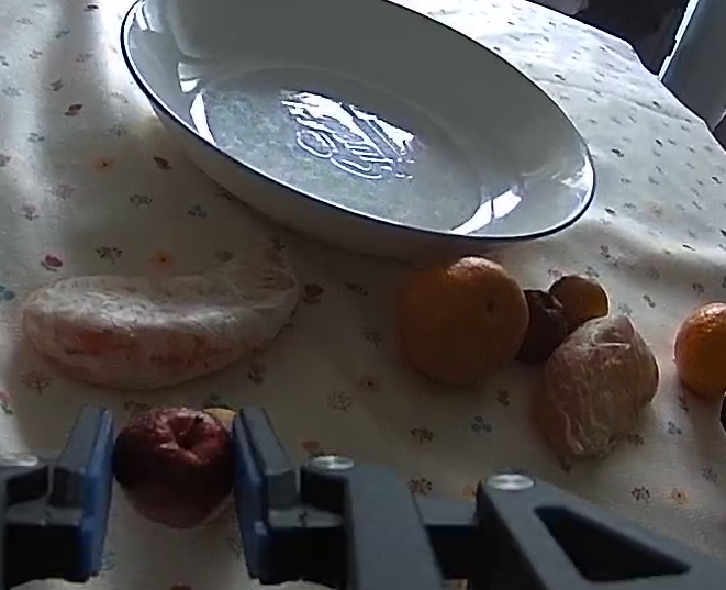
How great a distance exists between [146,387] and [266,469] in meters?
0.12

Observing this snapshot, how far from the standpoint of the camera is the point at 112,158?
0.29 m

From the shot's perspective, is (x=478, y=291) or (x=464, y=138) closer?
(x=478, y=291)

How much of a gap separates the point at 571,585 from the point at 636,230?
34.3 centimetres

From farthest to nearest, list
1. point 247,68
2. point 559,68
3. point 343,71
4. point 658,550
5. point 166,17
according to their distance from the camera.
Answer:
1. point 559,68
2. point 343,71
3. point 247,68
4. point 166,17
5. point 658,550

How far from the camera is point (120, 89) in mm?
317

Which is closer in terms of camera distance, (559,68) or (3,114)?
(3,114)

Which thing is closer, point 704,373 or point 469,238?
point 469,238

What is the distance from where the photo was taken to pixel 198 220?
284 mm

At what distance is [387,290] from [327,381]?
5.3 cm

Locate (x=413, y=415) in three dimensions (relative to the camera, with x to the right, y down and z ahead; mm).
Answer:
(16, 37, 252)

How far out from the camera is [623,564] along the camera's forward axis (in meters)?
0.08

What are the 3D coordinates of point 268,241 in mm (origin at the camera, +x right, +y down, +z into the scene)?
(-33, -19, 287)

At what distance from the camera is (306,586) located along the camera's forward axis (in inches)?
7.70

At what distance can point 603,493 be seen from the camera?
0.26 meters

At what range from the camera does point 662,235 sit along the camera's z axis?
1.312 ft

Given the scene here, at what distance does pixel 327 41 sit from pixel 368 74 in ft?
0.09

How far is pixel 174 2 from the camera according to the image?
0.34 metres

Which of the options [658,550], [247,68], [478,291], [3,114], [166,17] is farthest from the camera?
[247,68]

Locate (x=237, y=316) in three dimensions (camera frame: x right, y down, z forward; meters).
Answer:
(-0.035, 0.006, 0.228)

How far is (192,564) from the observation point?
18.9cm

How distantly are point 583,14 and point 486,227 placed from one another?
1057mm
